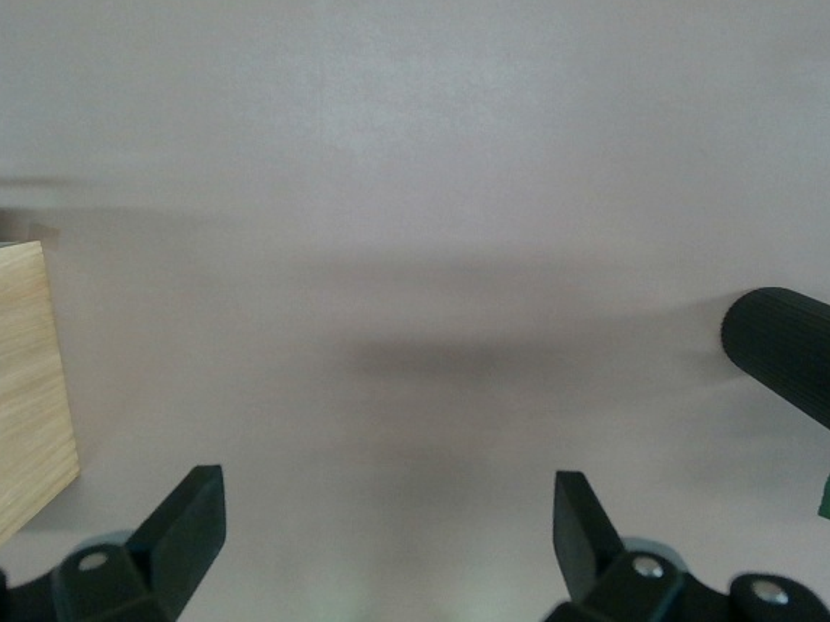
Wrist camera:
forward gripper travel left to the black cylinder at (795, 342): 29.6 centimeters
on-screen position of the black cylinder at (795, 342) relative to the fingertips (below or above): above
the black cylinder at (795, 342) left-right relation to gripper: right
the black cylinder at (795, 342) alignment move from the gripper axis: right: 31.8 centimeters and down: 3.1 centimeters
